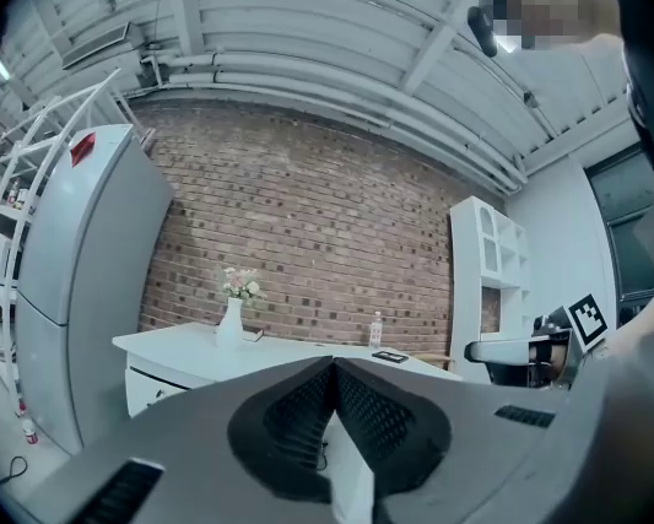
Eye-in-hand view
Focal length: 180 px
From where the camera sits, does point 443,349 lie nearer than point 182,355?
A. Yes B. No
Answer: B
How far does the camera sit from point 185,181?
A. 59.5 centimeters B. 33.5 centimeters C. 18.9 centimeters D. 105.6 centimeters
Answer: D
What is the distance between the camera and point 495,252?
A. 114.9 centimeters B. 396.3 centimeters C. 262.3 centimeters D. 173.6 centimeters
Answer: A
What's the distance to point 273,351 from the camera position?
A. 43.6 centimeters B. 74.0 centimeters
Answer: B
What is the distance between point 185,181 and point 273,351, measured point to point?
A. 75.7 centimeters B. 124.4 centimeters
Answer: B
What's the range from the camera to point 419,288?
A. 257.9 centimeters B. 181.7 centimeters C. 128.0 centimeters
Answer: C
Quick one: depth of point 336,344?
A. 225.7 centimeters B. 108.3 centimeters
Answer: B
